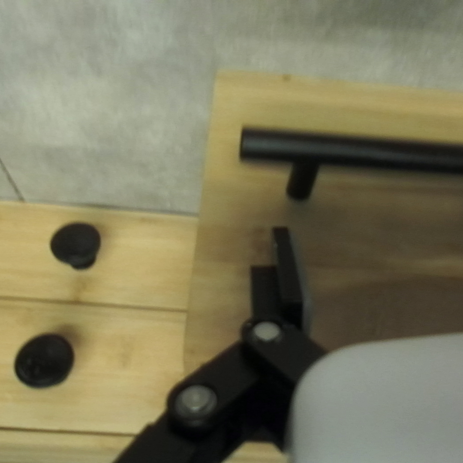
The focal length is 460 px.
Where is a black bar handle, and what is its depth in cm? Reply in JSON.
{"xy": [413, 156], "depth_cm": 16.9}
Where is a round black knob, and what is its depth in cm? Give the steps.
Position in the image: (45, 360)
Opposite edges: (14, 360), (73, 360)
Size in pixels = 73 - 14 = 59 px
Physical size ≈ 3.1 cm
Distance from the camera = focal length * physical size / size in pixels = 460 * 3.1 / 59 = 24.2 cm
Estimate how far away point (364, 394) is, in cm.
7.4
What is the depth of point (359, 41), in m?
0.214
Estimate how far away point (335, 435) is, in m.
0.070
